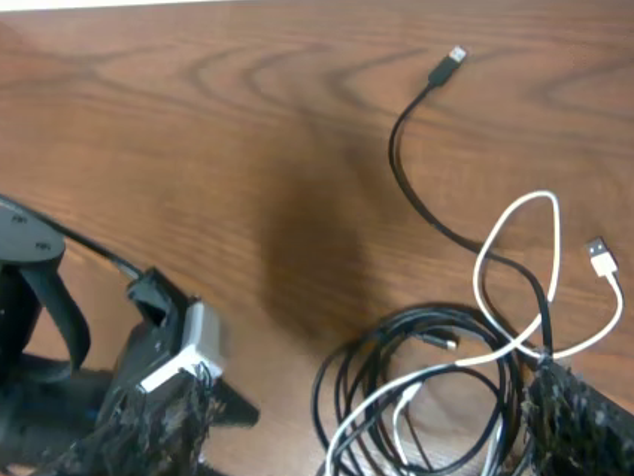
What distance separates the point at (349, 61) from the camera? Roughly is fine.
That's 0.49 meters.
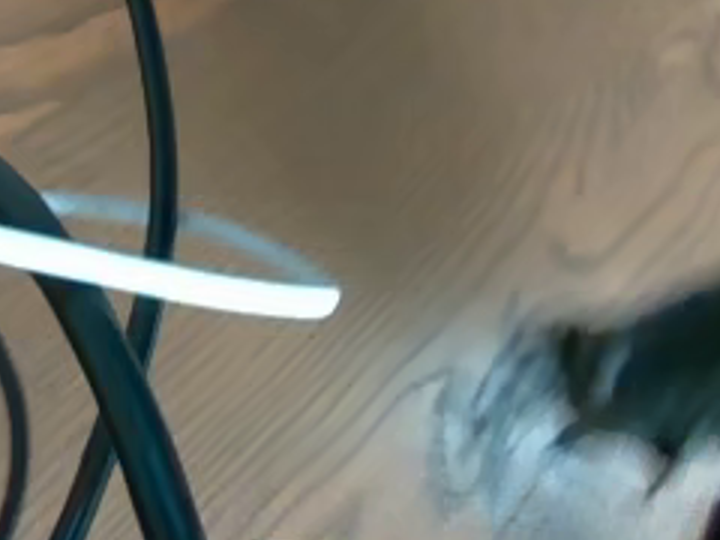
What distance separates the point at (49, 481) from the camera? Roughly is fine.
That's 0.27 meters.
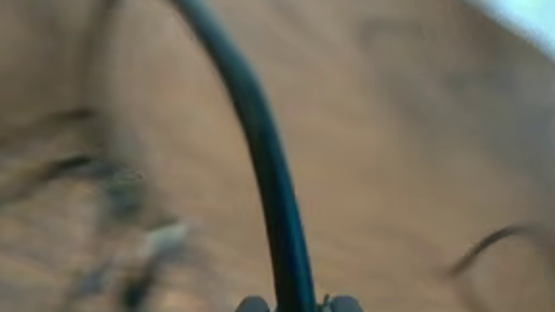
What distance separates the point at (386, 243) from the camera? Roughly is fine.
That's 0.47 meters.
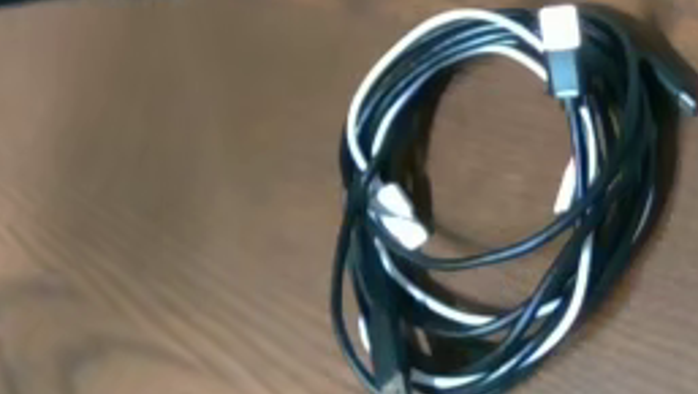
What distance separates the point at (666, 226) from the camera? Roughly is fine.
That's 0.29 meters.
